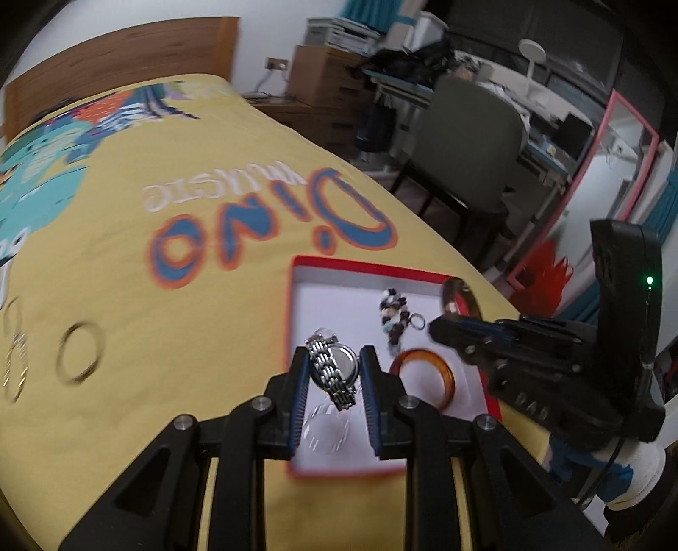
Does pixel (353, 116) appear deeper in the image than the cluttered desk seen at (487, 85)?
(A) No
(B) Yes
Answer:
B
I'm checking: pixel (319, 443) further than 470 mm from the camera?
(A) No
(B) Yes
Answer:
A
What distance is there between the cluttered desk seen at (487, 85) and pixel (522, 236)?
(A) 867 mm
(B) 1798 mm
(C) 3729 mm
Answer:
A
